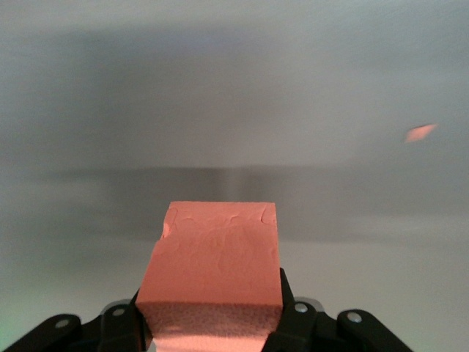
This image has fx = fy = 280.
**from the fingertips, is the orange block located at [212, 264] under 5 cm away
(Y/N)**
Y

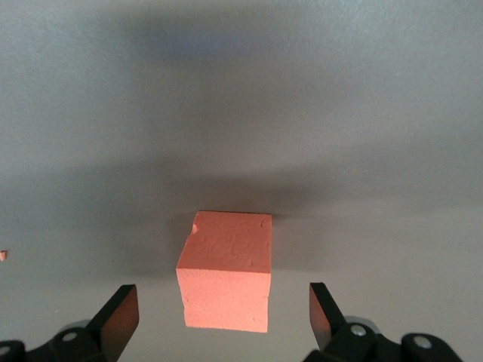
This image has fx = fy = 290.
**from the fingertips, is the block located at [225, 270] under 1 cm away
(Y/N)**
N

